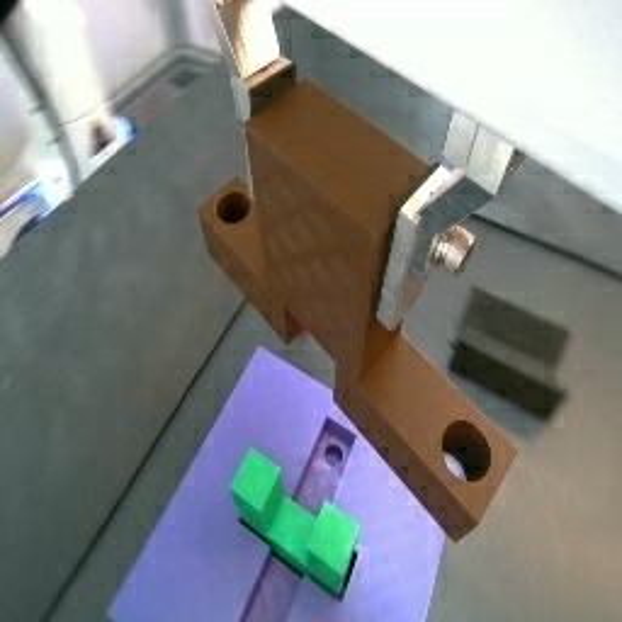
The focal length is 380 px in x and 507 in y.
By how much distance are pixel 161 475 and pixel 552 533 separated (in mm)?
412

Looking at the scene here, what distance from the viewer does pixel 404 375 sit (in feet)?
0.59

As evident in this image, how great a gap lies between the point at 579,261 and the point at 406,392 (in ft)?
1.75

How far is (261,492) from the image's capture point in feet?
0.99

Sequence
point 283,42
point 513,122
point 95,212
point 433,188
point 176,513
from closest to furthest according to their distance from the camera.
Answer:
1. point 513,122
2. point 433,188
3. point 176,513
4. point 95,212
5. point 283,42

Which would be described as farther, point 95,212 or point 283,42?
point 283,42

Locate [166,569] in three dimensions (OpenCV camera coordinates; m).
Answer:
(-0.118, 0.165, 0.323)

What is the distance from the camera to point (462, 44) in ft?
0.22

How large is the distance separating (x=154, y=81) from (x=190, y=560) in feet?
2.69

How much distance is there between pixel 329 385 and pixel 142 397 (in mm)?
218

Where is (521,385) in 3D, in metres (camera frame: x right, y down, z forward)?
(0.247, 0.061, 0.428)

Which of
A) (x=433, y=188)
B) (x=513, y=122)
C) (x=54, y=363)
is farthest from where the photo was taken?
(x=54, y=363)

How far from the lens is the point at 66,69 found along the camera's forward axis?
18.37 inches

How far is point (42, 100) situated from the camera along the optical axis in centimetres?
46.7

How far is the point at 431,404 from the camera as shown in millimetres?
173

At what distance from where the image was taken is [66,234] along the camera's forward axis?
394mm

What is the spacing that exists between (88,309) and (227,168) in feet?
0.76

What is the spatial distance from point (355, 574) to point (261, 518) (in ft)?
0.30

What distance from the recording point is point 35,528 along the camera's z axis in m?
0.35

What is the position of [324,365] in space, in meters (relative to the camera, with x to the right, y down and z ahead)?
(0.026, 0.049, 0.483)

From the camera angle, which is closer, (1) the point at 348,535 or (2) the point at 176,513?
(1) the point at 348,535

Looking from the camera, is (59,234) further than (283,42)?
No

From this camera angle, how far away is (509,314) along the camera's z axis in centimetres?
47.8
